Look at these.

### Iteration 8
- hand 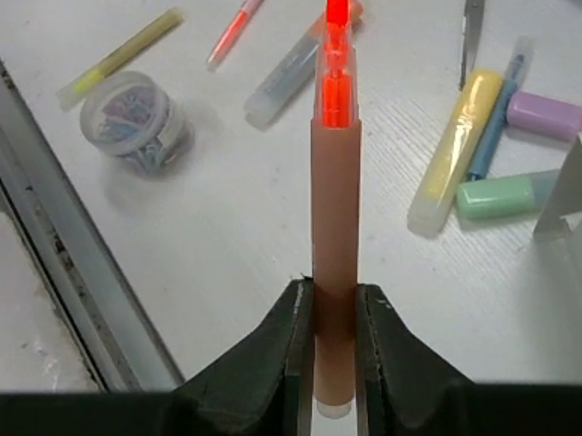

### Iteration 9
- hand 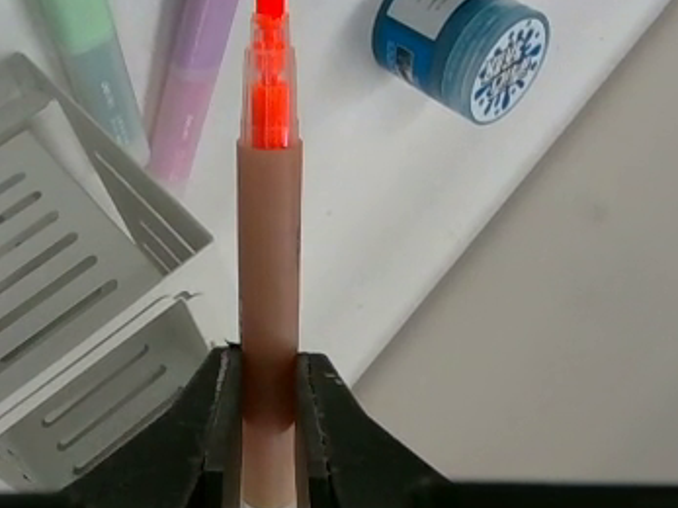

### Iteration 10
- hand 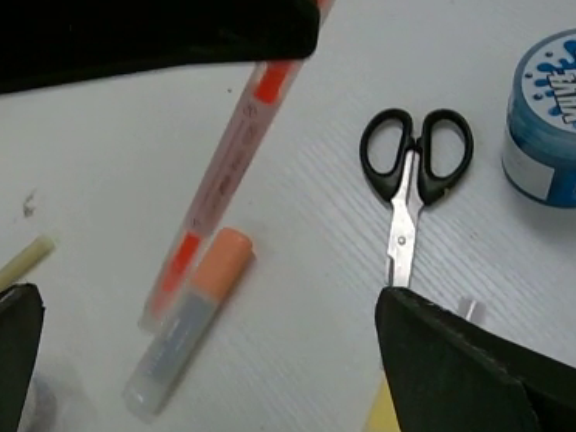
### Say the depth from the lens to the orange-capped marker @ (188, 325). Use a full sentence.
The orange-capped marker @ (188, 325) appears at a camera distance of 14.1in.

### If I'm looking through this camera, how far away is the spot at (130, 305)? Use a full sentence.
The distance between the lens and the spot at (130, 305) is 14.9in.

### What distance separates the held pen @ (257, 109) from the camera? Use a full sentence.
The depth at the held pen @ (257, 109) is 6.0in.

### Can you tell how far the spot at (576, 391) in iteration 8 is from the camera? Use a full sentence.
The spot at (576, 391) in iteration 8 has a depth from the camera of 1.3in.

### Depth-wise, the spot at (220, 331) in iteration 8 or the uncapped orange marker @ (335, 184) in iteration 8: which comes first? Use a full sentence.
From the camera's viewpoint, the closer of the spot at (220, 331) in iteration 8 and the uncapped orange marker @ (335, 184) in iteration 8 is the uncapped orange marker @ (335, 184) in iteration 8.

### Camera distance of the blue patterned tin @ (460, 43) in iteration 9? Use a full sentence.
The estimated depth of the blue patterned tin @ (460, 43) in iteration 9 from the camera is 15.3in.

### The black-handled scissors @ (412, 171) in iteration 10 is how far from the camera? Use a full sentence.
Seen from the camera, the black-handled scissors @ (412, 171) in iteration 10 lies at a depth of 14.6in.

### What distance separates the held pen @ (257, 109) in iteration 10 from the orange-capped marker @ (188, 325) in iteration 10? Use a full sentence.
A string stretched from the held pen @ (257, 109) in iteration 10 to the orange-capped marker @ (188, 325) in iteration 10 would measure 9.1in.

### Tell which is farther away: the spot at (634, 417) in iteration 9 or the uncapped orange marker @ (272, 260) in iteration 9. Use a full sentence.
For the spot at (634, 417) in iteration 9 versus the uncapped orange marker @ (272, 260) in iteration 9, the deeper object is the spot at (634, 417) in iteration 9.

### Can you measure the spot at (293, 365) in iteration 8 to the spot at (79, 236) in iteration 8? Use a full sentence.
The 3D distance between the spot at (293, 365) in iteration 8 and the spot at (79, 236) in iteration 8 comes to 15.0in.

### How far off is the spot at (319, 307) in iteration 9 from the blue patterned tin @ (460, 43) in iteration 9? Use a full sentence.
In the real scene, the blue patterned tin @ (460, 43) in iteration 9 and the spot at (319, 307) in iteration 9 are separated by 9.4in, point to point.

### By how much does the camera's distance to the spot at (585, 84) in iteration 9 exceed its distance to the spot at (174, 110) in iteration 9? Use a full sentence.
The depth of the spot at (585, 84) in iteration 9 minus the depth of the spot at (174, 110) in iteration 9 comes out to 12.8in.

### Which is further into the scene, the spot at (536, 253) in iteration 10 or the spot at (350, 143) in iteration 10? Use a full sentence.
Given the spot at (536, 253) in iteration 10 and the spot at (350, 143) in iteration 10, the farther one from the lens is the spot at (350, 143) in iteration 10.

